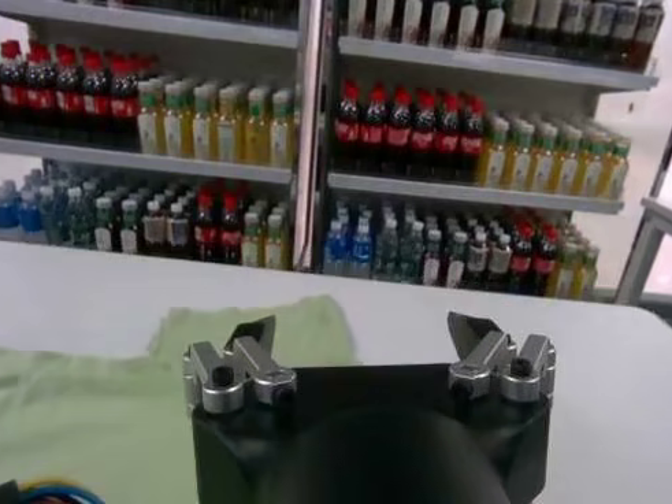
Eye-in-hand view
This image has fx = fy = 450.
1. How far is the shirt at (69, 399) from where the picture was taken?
~320 mm.
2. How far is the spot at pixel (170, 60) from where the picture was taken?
~1466 mm.
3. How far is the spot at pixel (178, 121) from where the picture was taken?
~1271 mm.
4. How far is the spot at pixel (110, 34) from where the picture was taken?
~1440 mm.
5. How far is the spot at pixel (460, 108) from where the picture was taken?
~1238 mm.
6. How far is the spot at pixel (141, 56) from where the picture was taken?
~1329 mm.
